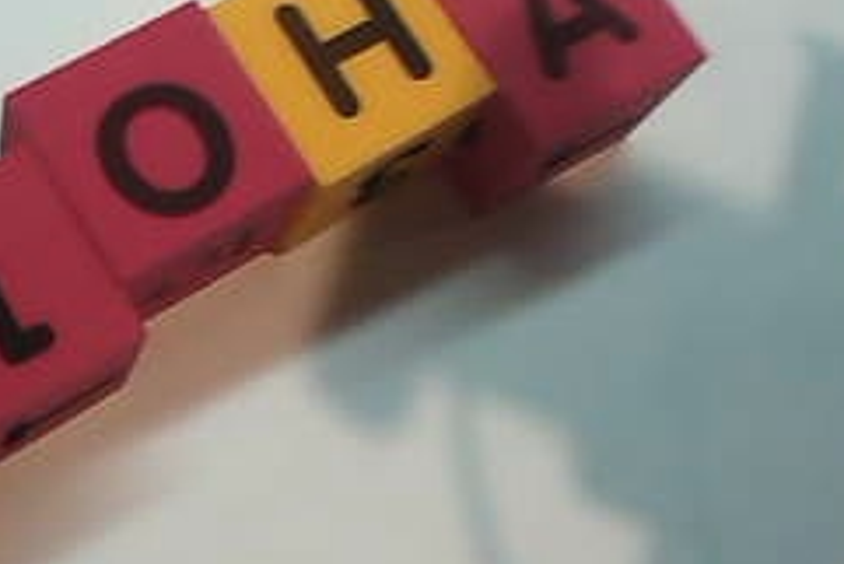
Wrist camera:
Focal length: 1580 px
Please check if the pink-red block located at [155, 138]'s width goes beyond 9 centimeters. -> No
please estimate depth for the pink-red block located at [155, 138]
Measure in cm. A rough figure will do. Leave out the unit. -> 35
